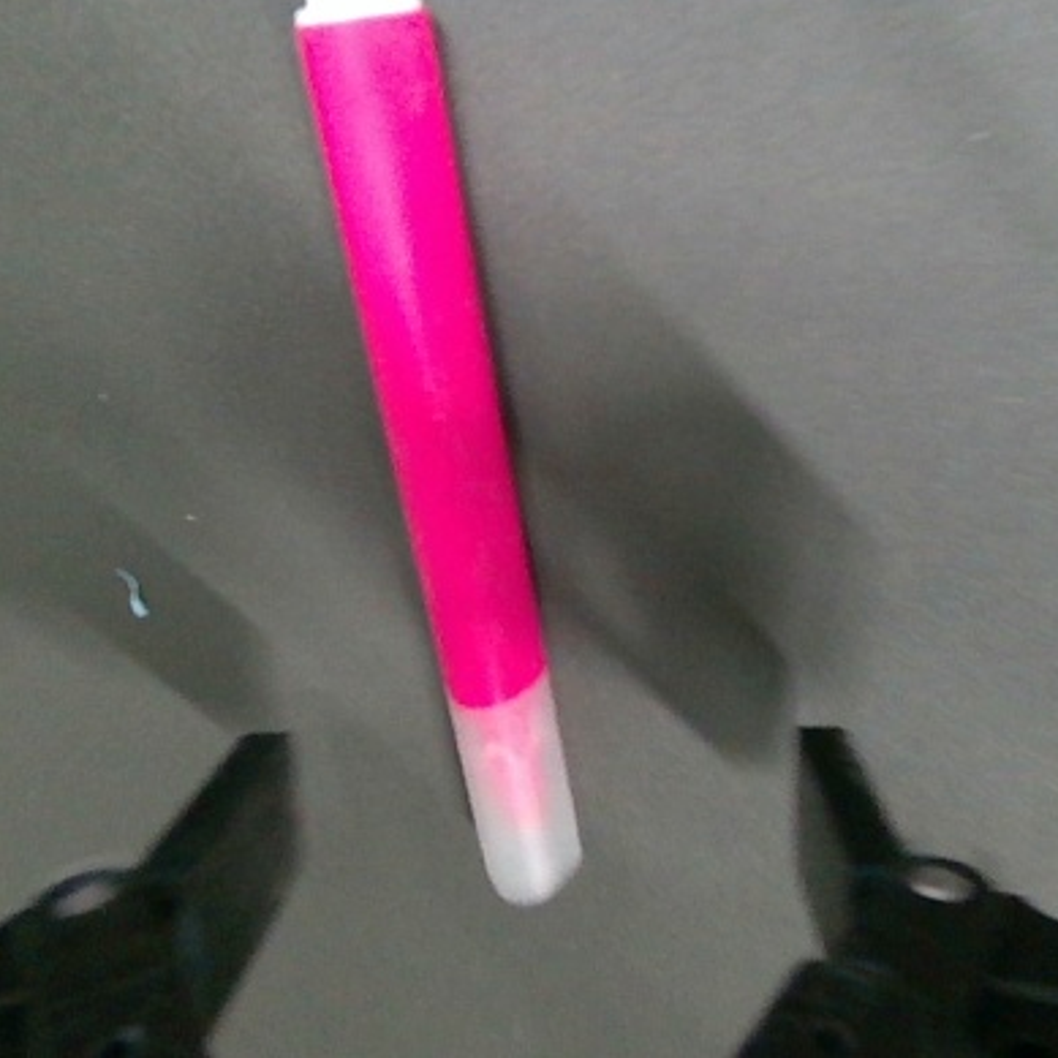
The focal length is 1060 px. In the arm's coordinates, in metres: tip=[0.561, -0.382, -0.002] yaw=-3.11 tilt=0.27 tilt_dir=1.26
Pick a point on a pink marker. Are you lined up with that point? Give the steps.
Pink marker: at (368, 39)
Where the gripper would land: (548, 815)
Error right in the picture ≈ -0.015 m
Error up in the picture ≈ 0.114 m
Picture right, in the arm's axes = (cos(yaw), sin(yaw)) = (cos(-3.11), sin(-3.11)) = (-1.000, -0.032)
Picture up, in the arm's axes = (-sin(yaw), cos(yaw)) = (0.032, -1.000)
Move = error right * picture right + error up * picture up = -0.015 * (-1.000, -0.032) + 0.114 * (0.032, -1.000) = (0.019, -0.114) m
Target = tip + move = (0.561, -0.382) + (0.019, -0.114) = (0.580, -0.496) m
Distance to move = sqrt(0.019^2 + (-0.114)^2) = 0.116 m
Lined up (within 0.02 m)? 0.116 >= 0.02, so no
